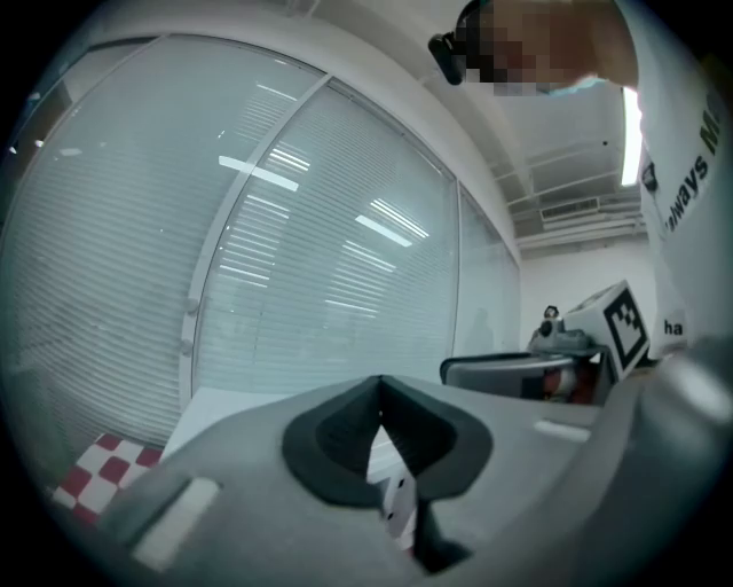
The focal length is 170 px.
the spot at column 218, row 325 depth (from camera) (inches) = 14.6
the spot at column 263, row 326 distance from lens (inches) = 17.4
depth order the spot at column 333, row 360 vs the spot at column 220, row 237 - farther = spot at column 333, row 360
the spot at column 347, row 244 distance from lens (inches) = 24.5
